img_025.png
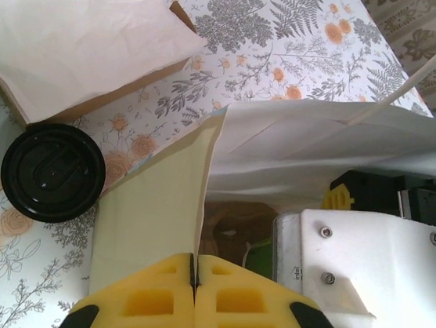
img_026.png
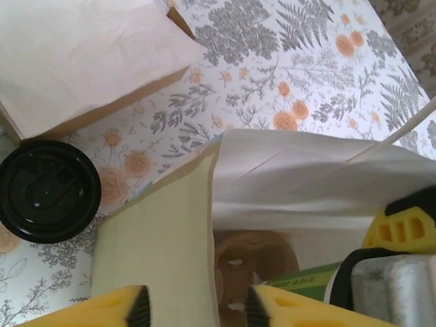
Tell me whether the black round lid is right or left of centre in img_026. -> left
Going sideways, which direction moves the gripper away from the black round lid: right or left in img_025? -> right
